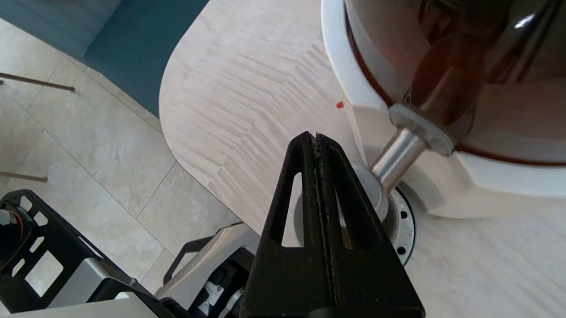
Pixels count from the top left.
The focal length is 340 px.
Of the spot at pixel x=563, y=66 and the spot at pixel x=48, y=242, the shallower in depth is the spot at pixel x=563, y=66.
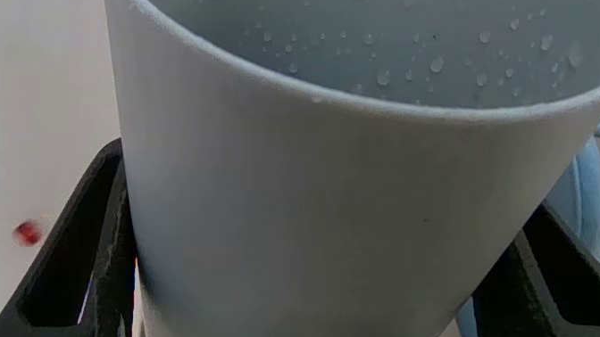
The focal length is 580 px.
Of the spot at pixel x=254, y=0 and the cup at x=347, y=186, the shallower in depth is the cup at x=347, y=186.
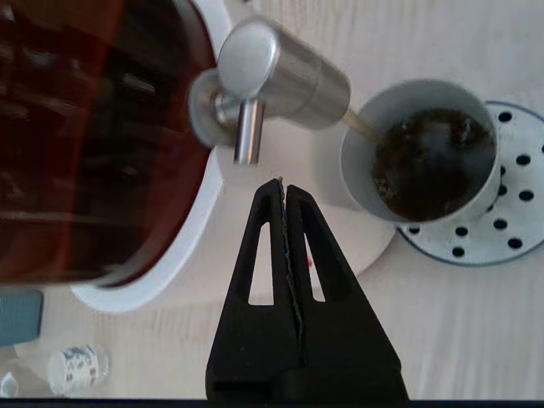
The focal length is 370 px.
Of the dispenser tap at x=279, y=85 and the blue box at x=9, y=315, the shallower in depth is the dispenser tap.
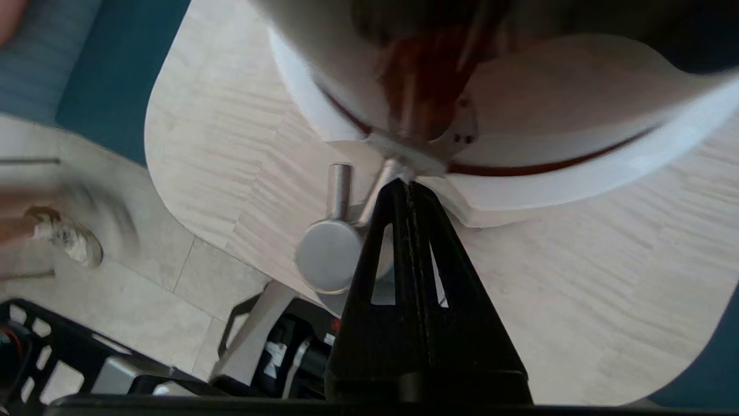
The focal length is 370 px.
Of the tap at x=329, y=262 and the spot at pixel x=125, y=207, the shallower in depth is the tap at x=329, y=262.
